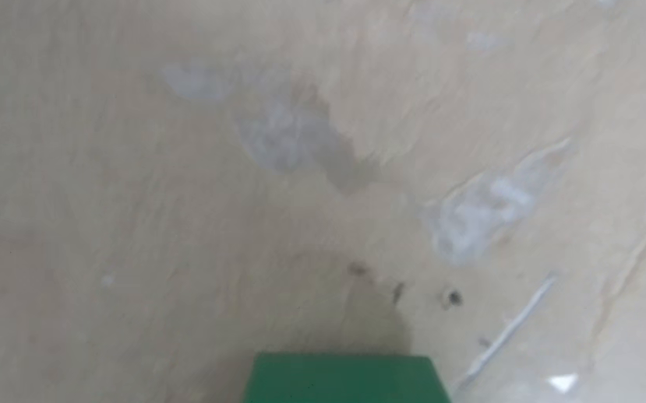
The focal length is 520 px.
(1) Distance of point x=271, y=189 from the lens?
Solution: approximately 3.8 inches
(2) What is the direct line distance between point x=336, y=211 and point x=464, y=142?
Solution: approximately 1.0 inches
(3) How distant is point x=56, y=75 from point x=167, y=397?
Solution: approximately 2.3 inches
